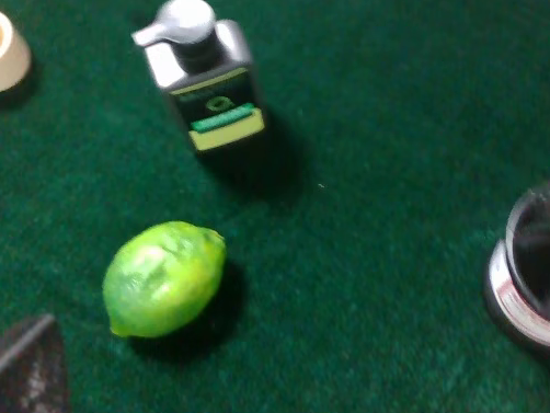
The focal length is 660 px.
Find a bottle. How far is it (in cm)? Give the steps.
Pixel: (198, 55)
Opposite edges: (162, 91), (249, 49)
Apparent size = √((249 − 162)² + (91 − 49)²) = 97 px
Real size ≈ 6.1 cm
Depth = focal length × real size ÷ apparent size = 660 × 6.1 ÷ 97 = 41.5 cm
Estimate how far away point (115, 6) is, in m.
0.557
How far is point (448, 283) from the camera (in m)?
0.460
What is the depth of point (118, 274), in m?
0.414
